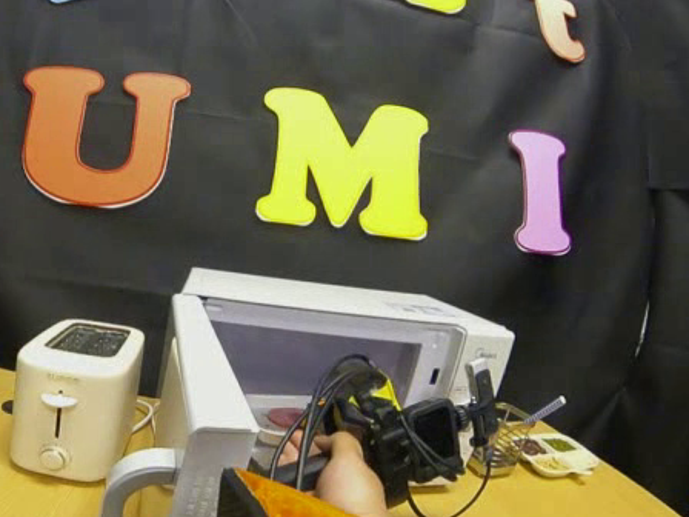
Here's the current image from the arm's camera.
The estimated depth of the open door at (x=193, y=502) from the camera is 0.186 m.
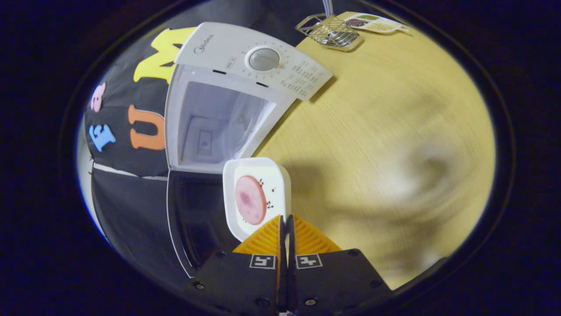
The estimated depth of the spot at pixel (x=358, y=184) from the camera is 0.150 m.
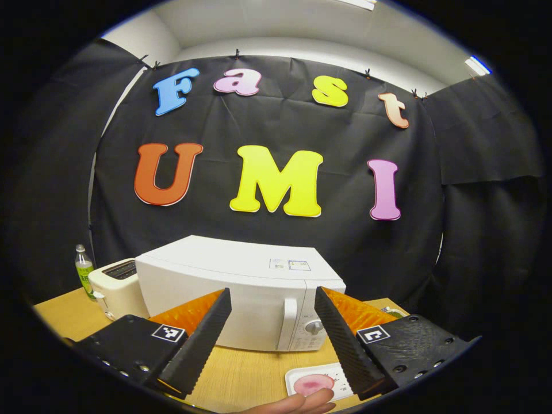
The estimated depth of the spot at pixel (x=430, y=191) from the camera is 0.682 m.
